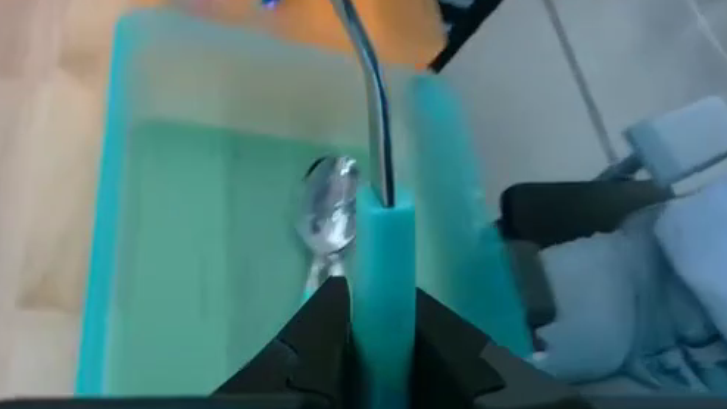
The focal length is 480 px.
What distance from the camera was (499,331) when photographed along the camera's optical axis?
24.9 centimetres

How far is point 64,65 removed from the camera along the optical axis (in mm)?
249

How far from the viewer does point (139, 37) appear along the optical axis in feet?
0.67

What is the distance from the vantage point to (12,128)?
8.66 inches

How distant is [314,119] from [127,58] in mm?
133

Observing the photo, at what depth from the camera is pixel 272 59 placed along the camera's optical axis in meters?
0.26

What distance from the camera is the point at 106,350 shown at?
195mm

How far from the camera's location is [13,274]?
0.631 ft

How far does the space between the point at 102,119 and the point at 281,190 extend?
104 mm

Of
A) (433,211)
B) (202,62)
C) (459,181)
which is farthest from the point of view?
(433,211)

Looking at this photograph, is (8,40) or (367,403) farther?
(8,40)

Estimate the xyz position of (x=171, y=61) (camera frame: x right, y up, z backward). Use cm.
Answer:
(-9.2, 6.9, -22.3)

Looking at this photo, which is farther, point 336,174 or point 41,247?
point 336,174

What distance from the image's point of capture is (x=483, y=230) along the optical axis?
26.5 centimetres

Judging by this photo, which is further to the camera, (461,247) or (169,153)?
(461,247)

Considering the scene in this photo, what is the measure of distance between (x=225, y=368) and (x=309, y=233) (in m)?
0.08

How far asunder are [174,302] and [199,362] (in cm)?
3.1

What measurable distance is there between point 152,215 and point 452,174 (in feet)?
0.56

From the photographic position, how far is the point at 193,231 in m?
0.24

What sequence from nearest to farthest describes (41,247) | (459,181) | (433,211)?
(41,247), (459,181), (433,211)

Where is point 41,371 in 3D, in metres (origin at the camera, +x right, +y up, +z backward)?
(-0.131, -0.068, -0.182)

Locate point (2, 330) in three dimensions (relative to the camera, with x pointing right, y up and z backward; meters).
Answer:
(-0.148, -0.052, -0.181)

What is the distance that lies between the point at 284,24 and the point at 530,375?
0.33 meters
